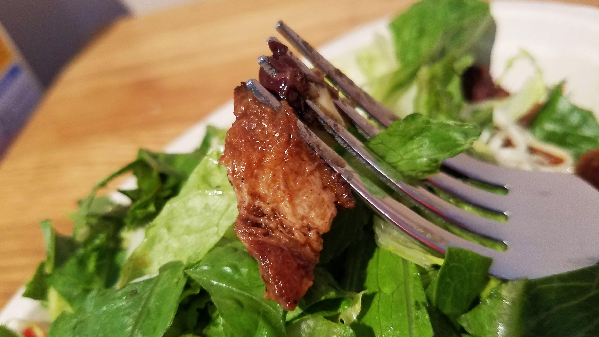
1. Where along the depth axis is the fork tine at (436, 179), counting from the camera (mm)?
80 mm
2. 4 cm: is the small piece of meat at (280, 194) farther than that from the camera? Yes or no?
yes
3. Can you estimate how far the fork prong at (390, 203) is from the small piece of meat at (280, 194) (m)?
0.017 m
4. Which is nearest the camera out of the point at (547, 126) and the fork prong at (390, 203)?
the fork prong at (390, 203)
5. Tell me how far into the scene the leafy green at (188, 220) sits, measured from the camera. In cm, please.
9.2 cm
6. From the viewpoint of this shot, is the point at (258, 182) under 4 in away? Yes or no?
yes
